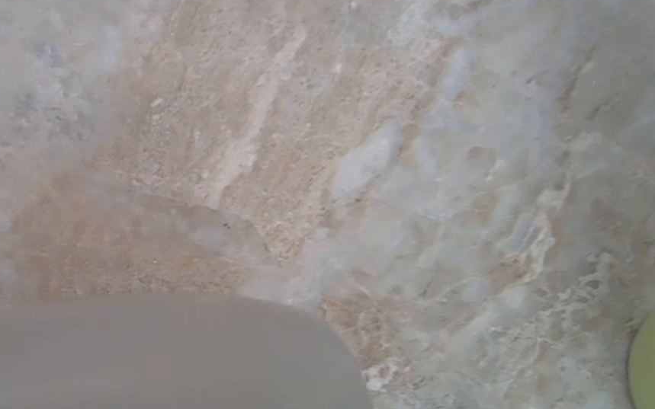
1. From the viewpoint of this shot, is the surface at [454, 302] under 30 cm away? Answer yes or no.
yes
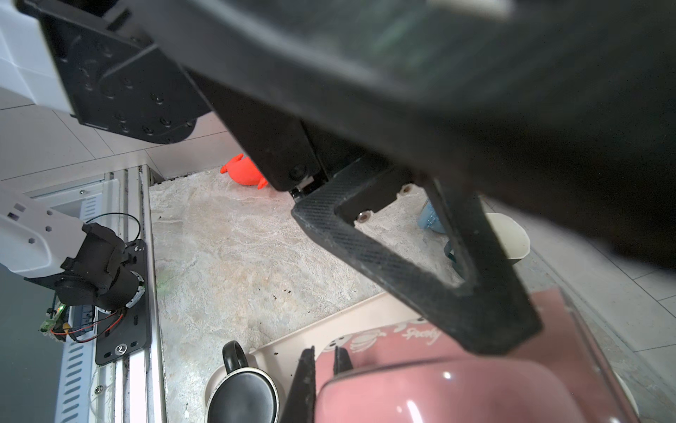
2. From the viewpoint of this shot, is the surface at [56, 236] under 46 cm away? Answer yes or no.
yes
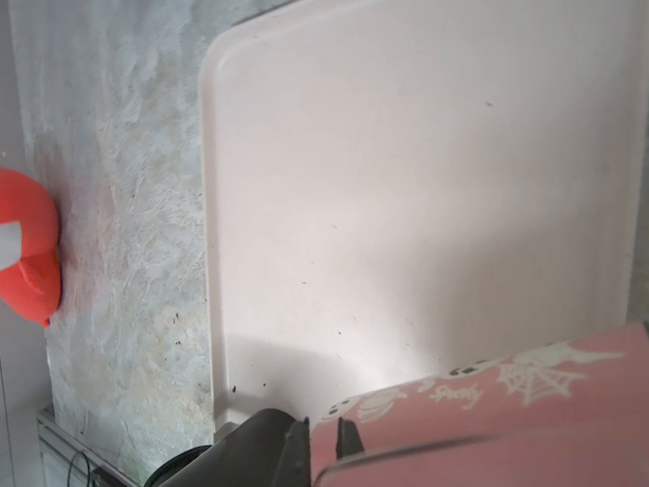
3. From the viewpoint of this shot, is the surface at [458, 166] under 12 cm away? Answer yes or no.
no
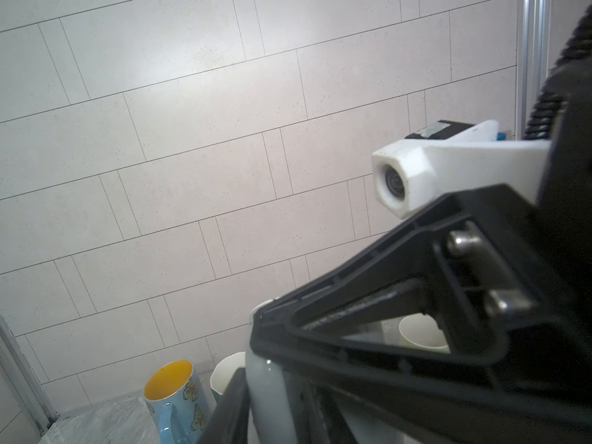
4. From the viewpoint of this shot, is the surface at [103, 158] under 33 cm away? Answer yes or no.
no
